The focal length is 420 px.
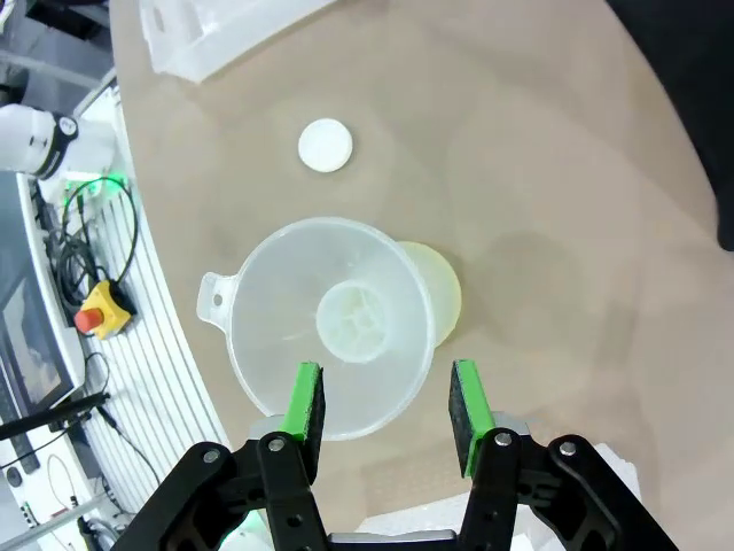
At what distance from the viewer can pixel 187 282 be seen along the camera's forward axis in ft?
1.500

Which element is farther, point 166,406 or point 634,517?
point 166,406

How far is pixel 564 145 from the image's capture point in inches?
13.59

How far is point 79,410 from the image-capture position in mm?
566

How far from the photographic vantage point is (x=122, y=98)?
0.486 metres

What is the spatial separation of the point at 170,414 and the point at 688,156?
0.822 metres

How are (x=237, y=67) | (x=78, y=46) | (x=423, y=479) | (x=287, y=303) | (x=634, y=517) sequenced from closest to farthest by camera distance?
(x=634, y=517) → (x=287, y=303) → (x=423, y=479) → (x=237, y=67) → (x=78, y=46)

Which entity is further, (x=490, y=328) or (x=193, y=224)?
(x=193, y=224)

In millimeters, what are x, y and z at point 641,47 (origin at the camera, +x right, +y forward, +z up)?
(278, 313, 239)

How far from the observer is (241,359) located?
191 millimetres

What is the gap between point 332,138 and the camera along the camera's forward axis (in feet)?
1.302

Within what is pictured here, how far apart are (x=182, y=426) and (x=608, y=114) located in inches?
29.58

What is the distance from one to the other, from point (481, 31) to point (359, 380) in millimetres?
356

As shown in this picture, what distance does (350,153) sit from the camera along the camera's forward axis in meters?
0.393

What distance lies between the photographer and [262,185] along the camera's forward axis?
42.6 centimetres

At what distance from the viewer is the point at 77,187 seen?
0.620 metres

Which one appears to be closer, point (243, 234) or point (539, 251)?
point (539, 251)

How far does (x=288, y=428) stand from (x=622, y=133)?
387 mm

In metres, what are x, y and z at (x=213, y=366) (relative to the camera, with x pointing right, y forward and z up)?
(-0.180, 0.453, -0.099)

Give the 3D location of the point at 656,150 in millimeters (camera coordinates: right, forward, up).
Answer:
(276, 320, 125)

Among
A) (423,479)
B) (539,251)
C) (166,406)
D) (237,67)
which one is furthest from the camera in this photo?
(166,406)

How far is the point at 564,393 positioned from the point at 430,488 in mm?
167

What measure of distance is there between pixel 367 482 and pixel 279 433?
35.4 cm
